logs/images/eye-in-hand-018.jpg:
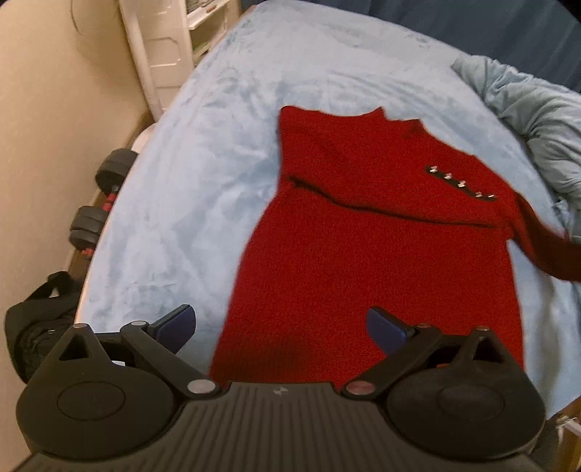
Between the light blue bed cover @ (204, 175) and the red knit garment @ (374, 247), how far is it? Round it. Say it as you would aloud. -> twenty-six centimetres
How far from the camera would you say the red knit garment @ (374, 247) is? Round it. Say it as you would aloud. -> thirty-five centimetres
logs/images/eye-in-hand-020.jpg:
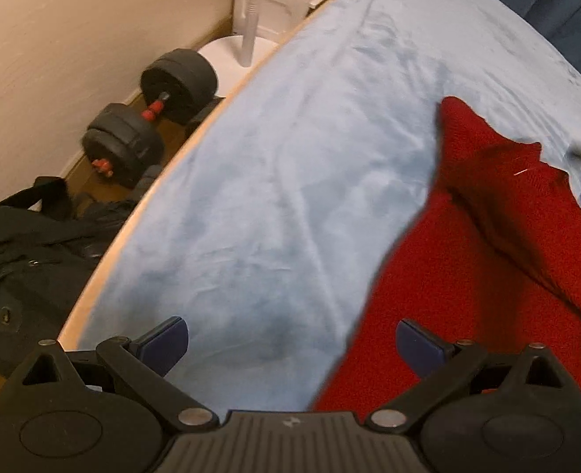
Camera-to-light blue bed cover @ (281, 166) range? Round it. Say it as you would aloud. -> twenty-nine centimetres
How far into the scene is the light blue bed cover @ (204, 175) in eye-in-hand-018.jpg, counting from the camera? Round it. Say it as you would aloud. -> thirty-seven centimetres
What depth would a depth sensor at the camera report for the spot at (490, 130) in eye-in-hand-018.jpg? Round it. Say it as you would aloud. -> fifty-six centimetres
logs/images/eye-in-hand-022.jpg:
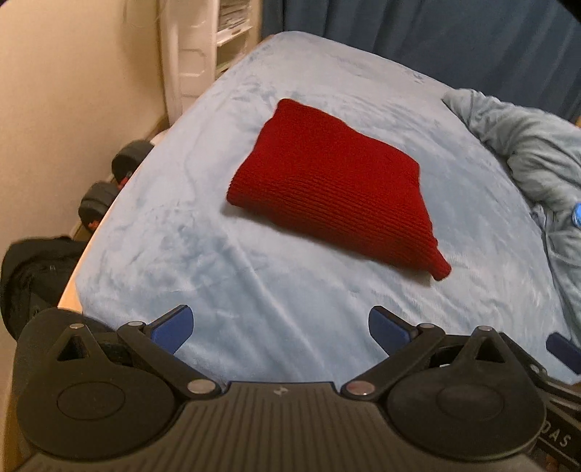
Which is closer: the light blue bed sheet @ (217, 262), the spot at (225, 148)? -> the light blue bed sheet @ (217, 262)
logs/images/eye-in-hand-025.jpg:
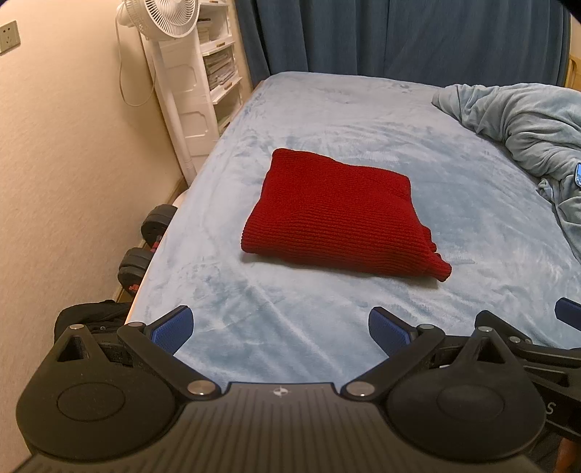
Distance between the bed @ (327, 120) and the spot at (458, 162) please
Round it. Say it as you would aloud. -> forty-three centimetres
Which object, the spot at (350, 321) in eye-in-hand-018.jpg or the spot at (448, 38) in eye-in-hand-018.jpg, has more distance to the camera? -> the spot at (448, 38) in eye-in-hand-018.jpg
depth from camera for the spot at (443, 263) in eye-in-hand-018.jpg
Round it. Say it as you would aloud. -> thirty-five centimetres
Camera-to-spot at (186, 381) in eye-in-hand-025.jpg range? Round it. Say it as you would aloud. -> six centimetres
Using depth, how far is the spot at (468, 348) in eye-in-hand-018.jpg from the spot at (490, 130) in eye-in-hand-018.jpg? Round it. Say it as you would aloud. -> eighty centimetres
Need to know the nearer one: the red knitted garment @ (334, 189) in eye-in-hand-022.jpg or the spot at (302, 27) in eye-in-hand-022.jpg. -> the red knitted garment @ (334, 189) in eye-in-hand-022.jpg
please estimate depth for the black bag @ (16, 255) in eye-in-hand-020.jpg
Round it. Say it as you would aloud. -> twenty-nine centimetres
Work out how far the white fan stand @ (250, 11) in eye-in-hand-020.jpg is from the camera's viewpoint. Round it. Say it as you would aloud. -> seventy-five centimetres
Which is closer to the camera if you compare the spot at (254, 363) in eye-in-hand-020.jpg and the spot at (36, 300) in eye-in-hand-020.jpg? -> the spot at (254, 363) in eye-in-hand-020.jpg
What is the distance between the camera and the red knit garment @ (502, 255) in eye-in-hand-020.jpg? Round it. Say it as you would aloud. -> thirty-four centimetres
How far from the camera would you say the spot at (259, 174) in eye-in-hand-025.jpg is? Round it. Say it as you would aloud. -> fifty-eight centimetres
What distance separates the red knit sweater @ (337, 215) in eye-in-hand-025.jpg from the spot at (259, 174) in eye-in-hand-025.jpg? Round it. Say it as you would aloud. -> twenty-seven centimetres
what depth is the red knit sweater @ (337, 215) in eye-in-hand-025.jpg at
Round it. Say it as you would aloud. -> thirty-seven centimetres
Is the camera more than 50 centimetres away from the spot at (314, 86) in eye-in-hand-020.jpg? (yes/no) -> no
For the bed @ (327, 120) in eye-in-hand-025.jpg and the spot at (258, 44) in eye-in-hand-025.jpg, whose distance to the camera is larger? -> the spot at (258, 44) in eye-in-hand-025.jpg
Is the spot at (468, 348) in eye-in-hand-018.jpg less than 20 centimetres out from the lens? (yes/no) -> yes
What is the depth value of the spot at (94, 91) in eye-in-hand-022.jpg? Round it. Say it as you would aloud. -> sixty-two centimetres
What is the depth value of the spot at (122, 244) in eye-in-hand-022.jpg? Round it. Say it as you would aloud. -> twenty-nine centimetres
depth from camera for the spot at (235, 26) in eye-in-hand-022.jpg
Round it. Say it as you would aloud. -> ninety-four centimetres
